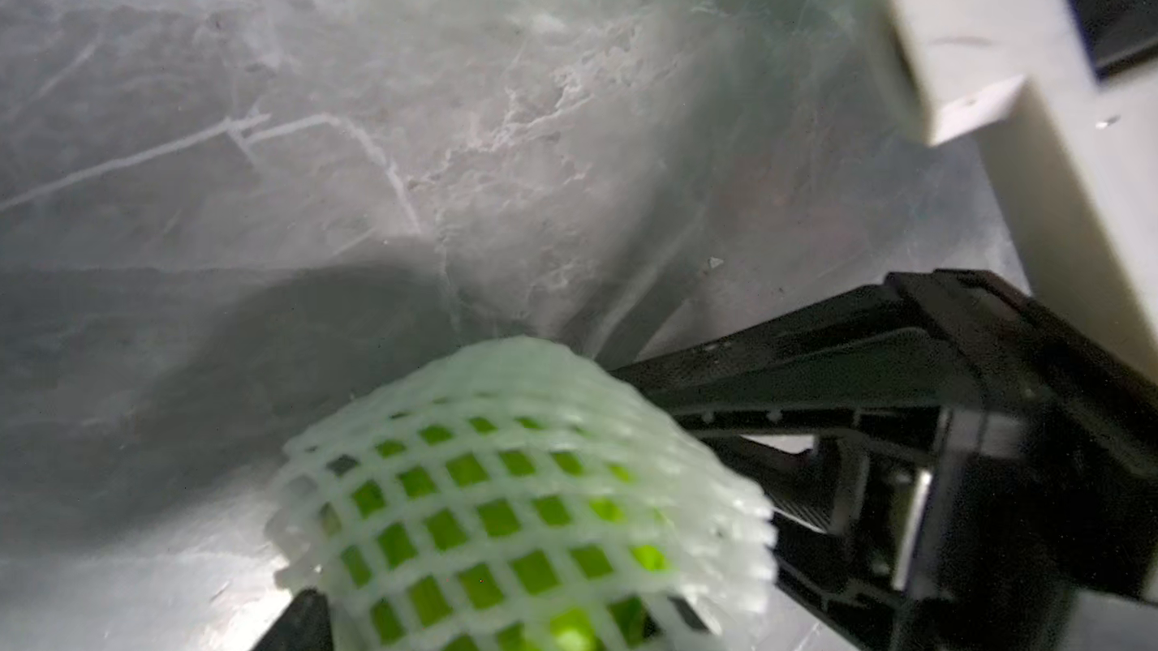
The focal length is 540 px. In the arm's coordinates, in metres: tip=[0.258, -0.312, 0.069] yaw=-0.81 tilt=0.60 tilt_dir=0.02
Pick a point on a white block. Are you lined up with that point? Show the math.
White block: at (1060, 172)
Where the gripper would land if lowered straight down: (498, 616)
Gap right in the picture ≈ 0.094 m
Gap up in the picture ≈ 0.072 m
Picture right, in the arm's axes = (cos(yaw), sin(yaw)) = (cos(-0.81), sin(-0.81)) = (0.689, -0.724)
Picture up, in the arm's axes = (-sin(yaw), cos(yaw)) = (0.724, 0.689)
Move = gap right * picture right + gap up * picture up = 0.094 * (0.689, -0.724) + 0.072 * (0.724, 0.689) = (0.117, -0.018) m
Goal = tip + move = (0.258, -0.312) + (0.117, -0.018) = (0.375, -0.330) m
Length of the move = sqrt(0.117^2 + (-0.018)^2) = 0.118 m
Lined up (within 0.02 m)? 0.118 >= 0.02, so no
